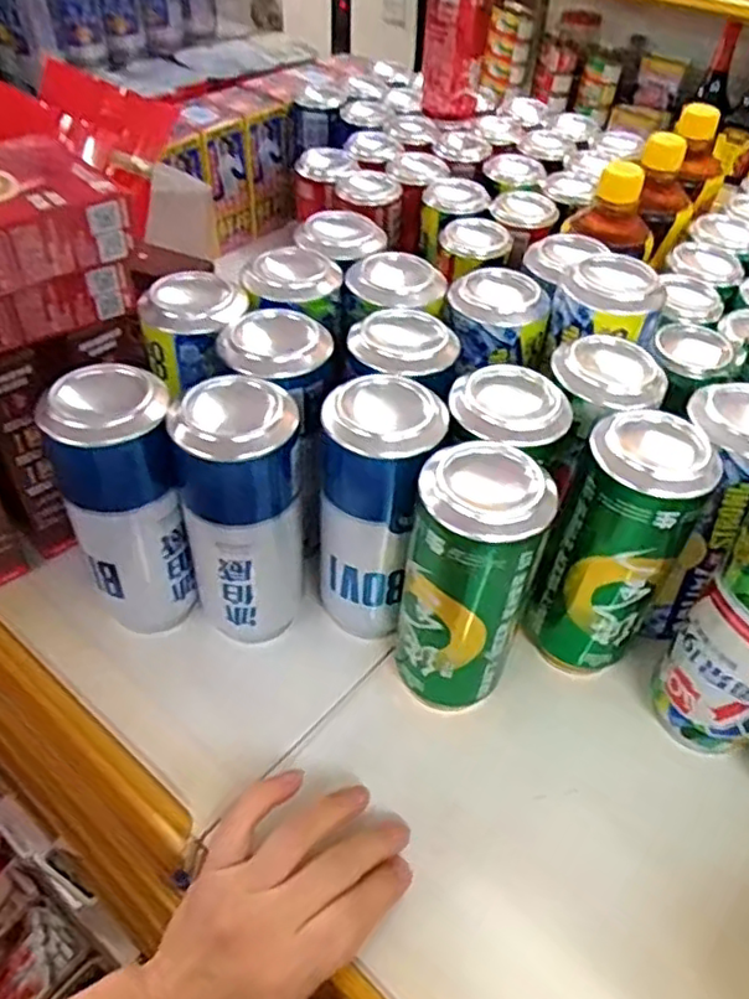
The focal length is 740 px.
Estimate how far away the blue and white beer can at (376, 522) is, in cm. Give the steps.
Edges: (402, 377), (336, 623)
Actual size ≈ 14.6 cm
Size in pixels = sqrt((402 - 336)^2 + (623 - 377)^2) = 255 px
Depth = focal length * actual size / size in pixels = 740 * 14.6 / 255 = 42.4 cm
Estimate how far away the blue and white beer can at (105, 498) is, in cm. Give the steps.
Edges: (87, 365), (176, 626)
Actual size ≈ 15.4 cm
Size in pixels = sqrt((176 - 87)^2 + (626 - 365)^2) = 276 px
Depth = focal length * actual size / size in pixels = 740 * 15.4 / 276 = 41.3 cm
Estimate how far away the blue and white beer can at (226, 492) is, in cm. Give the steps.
Edges: (224, 375), (272, 639)
Actual size ≈ 15.3 cm
Size in pixels = sqrt((272 - 224)^2 + (639 - 375)^2) = 268 px
Depth = focal length * actual size / size in pixels = 740 * 15.3 / 268 = 42.2 cm
